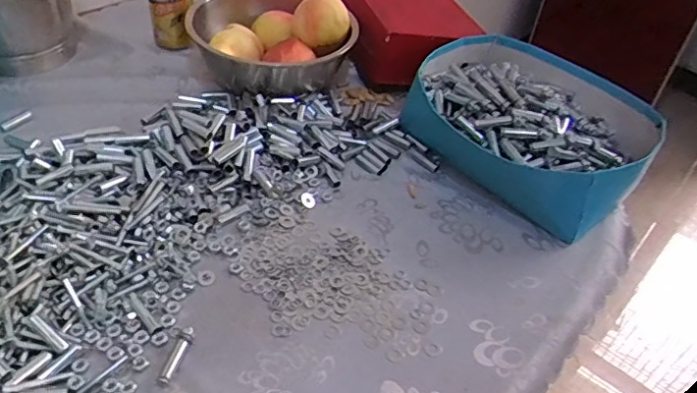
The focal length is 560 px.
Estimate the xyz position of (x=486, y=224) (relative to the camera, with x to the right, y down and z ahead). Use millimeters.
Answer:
(162, 33, 654)

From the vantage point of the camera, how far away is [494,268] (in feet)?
2.00

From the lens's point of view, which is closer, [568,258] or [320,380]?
[320,380]

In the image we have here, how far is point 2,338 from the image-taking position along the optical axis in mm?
459

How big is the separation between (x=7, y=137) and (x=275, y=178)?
0.33 meters

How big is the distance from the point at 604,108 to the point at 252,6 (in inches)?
20.72

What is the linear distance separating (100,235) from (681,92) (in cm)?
256.7

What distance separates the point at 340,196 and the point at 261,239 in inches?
4.51

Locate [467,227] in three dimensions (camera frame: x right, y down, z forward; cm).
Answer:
(13.9, 3.6, 64.7)

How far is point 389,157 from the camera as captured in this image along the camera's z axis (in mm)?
723

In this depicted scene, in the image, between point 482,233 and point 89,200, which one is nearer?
point 89,200

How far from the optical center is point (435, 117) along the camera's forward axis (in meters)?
0.68

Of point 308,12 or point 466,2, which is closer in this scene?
point 308,12

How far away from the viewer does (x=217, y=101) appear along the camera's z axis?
0.76 metres

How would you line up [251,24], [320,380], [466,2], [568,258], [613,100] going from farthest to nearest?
[466,2], [251,24], [613,100], [568,258], [320,380]

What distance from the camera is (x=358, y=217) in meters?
0.65

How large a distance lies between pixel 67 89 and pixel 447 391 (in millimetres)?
640

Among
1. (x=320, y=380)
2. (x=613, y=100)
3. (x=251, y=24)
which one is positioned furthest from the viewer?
(x=251, y=24)

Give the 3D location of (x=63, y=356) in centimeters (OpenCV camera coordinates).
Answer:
(-24.2, 13.5, 47.2)

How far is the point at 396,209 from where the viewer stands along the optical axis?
0.66 metres

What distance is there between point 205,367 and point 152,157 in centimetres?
25.4

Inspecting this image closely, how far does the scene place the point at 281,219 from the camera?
0.63 m

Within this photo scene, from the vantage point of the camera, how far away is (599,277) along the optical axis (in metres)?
0.61
